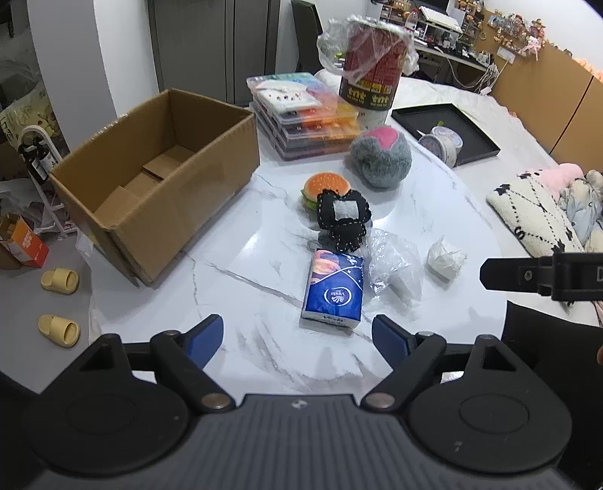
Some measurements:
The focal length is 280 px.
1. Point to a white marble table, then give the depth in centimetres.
[264, 264], 29.1 centimeters
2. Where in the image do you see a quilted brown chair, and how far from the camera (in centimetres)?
I'd need a view that shows the quilted brown chair, and this one doesn't.
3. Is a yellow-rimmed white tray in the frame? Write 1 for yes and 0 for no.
0
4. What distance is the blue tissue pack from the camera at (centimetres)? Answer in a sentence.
The camera sees the blue tissue pack at a depth of 25.5 centimeters.
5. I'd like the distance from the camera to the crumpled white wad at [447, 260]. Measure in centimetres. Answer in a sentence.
The camera's distance to the crumpled white wad at [447, 260] comes out to 28.5 centimeters.
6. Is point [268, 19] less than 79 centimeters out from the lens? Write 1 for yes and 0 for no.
0
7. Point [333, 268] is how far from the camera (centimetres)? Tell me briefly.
The distance between the lens and point [333, 268] is 26.8 centimeters.
